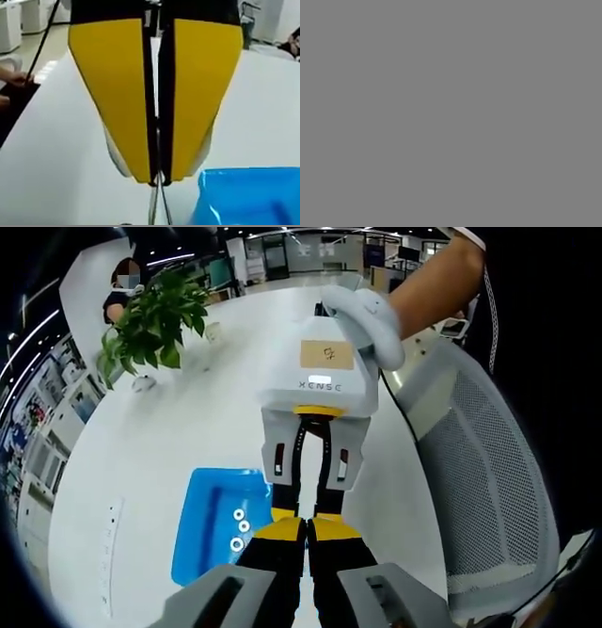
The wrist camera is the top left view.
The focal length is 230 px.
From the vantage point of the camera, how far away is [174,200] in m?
0.215

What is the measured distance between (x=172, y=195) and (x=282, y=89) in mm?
439

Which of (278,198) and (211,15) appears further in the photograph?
(278,198)

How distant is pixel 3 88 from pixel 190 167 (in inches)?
36.42

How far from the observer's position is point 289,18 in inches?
132.88

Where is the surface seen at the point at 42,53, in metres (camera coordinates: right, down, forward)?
(-1.437, -0.816, 2.777)

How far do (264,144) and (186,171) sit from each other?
289mm

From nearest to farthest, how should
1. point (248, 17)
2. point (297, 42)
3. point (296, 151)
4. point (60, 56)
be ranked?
point (296, 151) < point (297, 42) < point (248, 17) < point (60, 56)

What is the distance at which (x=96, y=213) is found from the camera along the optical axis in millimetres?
195

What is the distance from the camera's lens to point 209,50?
0.062m

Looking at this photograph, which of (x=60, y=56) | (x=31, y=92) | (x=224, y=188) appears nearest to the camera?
(x=224, y=188)

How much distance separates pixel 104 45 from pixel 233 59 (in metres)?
0.036

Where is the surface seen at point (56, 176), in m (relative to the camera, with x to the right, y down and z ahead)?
(-0.102, 0.067, 0.226)

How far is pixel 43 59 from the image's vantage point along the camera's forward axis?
258.9 cm

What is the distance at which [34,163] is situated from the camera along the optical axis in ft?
0.782

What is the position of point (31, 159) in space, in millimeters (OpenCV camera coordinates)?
(-142, 52, 244)

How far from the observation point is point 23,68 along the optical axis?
7.647ft

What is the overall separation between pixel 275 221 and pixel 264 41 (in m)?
4.468

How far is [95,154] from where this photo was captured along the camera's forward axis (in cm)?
26.3

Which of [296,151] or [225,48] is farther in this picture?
[296,151]

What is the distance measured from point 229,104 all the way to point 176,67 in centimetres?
36.1

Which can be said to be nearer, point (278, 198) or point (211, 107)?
point (211, 107)

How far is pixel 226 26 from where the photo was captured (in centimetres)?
6.2
